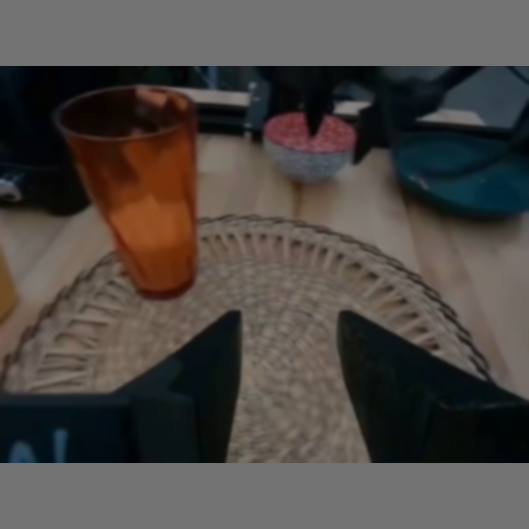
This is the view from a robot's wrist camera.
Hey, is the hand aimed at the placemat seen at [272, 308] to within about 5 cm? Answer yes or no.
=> no
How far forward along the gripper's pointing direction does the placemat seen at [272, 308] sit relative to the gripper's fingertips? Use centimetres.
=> 19.6 cm
